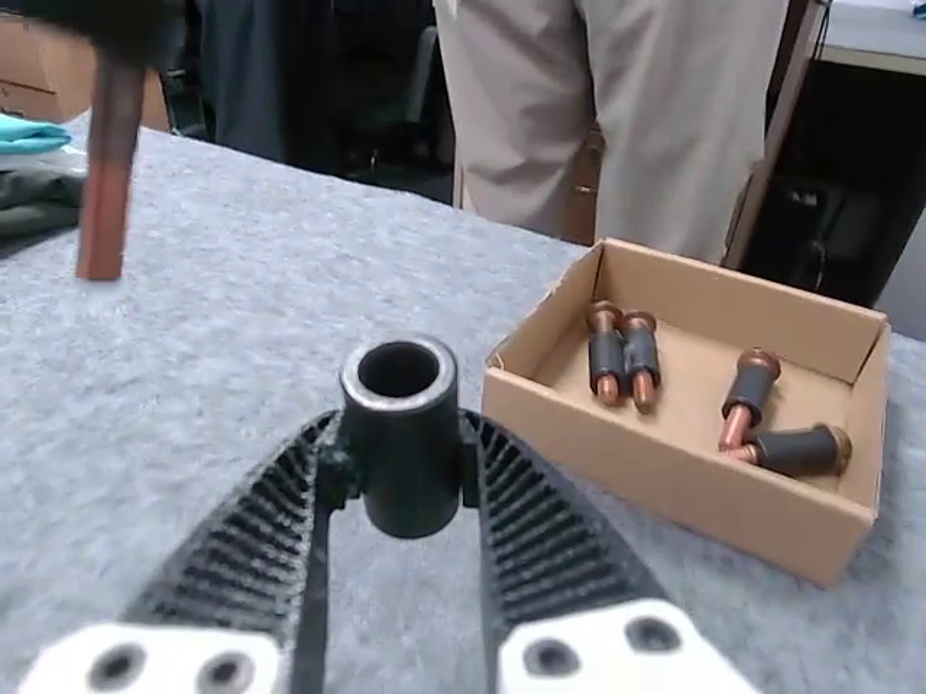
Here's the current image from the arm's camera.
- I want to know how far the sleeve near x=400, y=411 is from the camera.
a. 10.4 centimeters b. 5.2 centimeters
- a
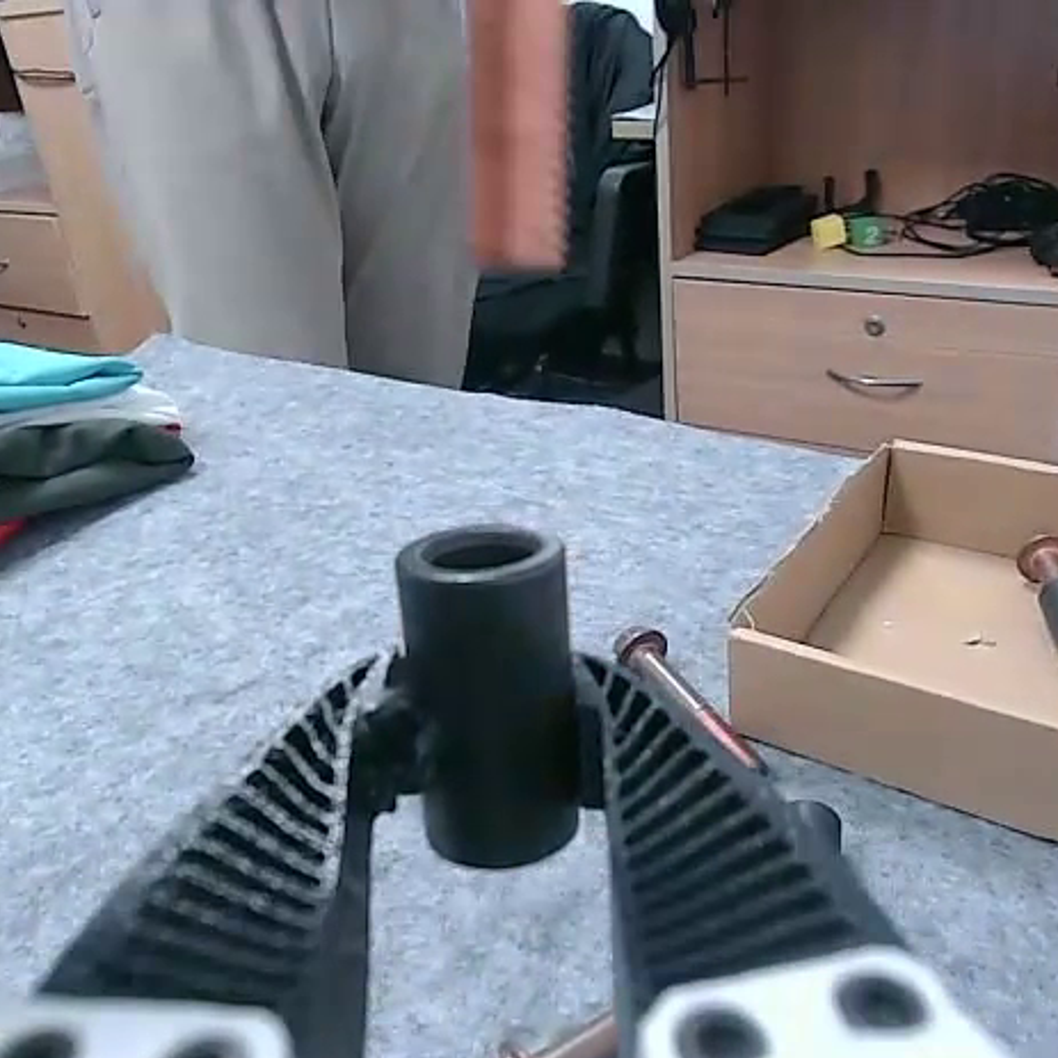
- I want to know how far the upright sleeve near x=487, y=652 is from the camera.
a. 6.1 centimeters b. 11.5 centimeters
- b
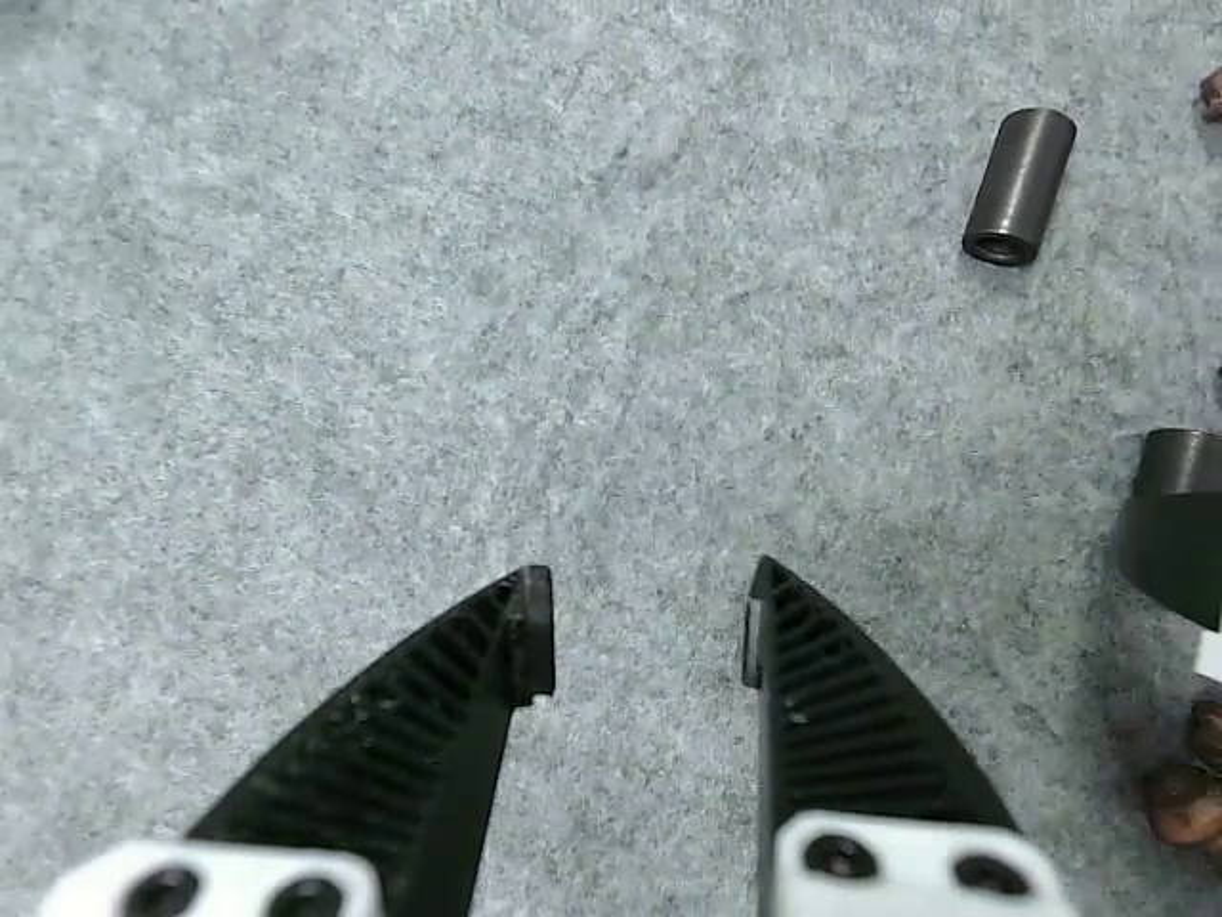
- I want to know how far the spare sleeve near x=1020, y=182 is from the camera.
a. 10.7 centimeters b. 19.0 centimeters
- b
